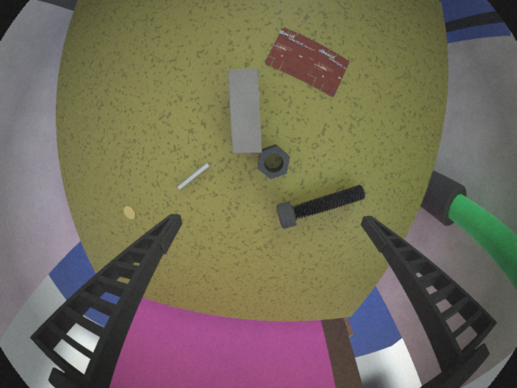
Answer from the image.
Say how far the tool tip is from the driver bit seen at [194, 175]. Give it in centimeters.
14.8 cm
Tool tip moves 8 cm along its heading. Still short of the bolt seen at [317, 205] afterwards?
yes
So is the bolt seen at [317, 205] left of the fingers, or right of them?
right
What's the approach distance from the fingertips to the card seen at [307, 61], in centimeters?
13.3 cm
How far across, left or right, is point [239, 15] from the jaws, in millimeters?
left by 30 mm
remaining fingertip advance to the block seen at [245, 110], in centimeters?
9.8 cm
